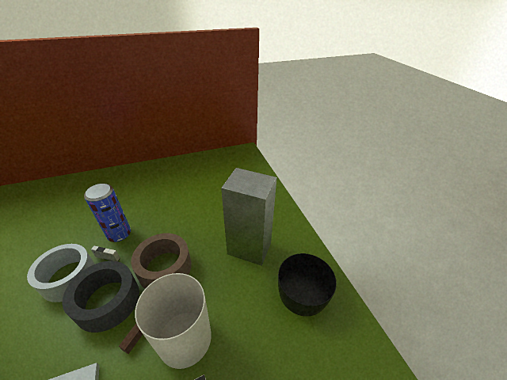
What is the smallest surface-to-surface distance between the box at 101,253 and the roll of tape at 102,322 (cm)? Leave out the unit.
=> 3.0
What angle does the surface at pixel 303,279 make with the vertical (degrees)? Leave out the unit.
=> 90
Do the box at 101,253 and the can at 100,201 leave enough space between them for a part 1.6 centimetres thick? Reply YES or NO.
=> YES
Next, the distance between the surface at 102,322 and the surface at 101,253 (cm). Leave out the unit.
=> 15.6
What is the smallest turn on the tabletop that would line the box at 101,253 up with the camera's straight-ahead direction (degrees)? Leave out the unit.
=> 77
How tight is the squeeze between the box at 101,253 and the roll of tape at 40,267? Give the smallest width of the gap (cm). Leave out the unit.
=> 0.9
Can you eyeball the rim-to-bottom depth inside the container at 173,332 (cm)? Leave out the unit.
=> 12.3
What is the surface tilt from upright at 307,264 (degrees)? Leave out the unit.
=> 7
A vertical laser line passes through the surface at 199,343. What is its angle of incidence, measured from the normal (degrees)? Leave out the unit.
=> 89
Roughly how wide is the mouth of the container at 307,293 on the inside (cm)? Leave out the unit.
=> 10.2
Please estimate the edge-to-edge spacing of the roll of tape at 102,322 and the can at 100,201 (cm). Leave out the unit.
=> 8.3
